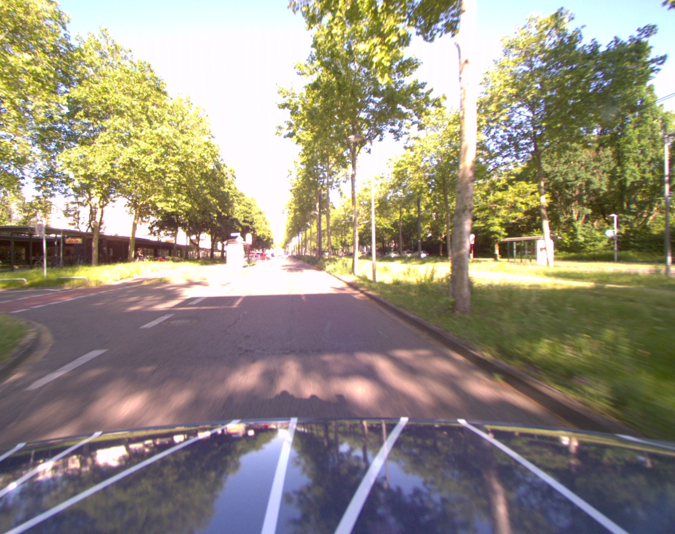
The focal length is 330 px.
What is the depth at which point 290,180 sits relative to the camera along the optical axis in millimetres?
43175

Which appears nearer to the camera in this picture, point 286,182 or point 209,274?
point 209,274

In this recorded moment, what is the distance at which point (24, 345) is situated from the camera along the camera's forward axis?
507 centimetres

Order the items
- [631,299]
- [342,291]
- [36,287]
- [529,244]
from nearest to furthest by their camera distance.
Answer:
[631,299], [342,291], [36,287], [529,244]

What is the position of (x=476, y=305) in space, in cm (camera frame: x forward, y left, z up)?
(734, -282, -79)

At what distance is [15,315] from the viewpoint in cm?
822

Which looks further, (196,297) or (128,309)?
(196,297)

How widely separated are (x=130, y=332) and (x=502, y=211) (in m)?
41.1

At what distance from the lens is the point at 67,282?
1527 centimetres

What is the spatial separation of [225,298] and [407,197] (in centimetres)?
3458

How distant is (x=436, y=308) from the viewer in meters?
8.18

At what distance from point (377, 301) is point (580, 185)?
40.7 meters

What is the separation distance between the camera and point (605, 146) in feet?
134

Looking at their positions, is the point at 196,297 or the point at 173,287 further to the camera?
the point at 173,287

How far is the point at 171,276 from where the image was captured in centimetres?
2046

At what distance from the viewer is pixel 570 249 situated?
42.9 metres

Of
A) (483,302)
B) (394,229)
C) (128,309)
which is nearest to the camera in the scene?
(483,302)

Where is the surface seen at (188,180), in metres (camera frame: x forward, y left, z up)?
(27.38, 13.49, 7.70)

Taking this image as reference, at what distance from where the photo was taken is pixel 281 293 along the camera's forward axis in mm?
12755

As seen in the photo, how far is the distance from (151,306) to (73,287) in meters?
9.13

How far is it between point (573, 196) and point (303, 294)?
1575 inches

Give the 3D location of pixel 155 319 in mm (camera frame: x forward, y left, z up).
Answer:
(7853, 4723, -1346)

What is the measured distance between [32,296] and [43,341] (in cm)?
938
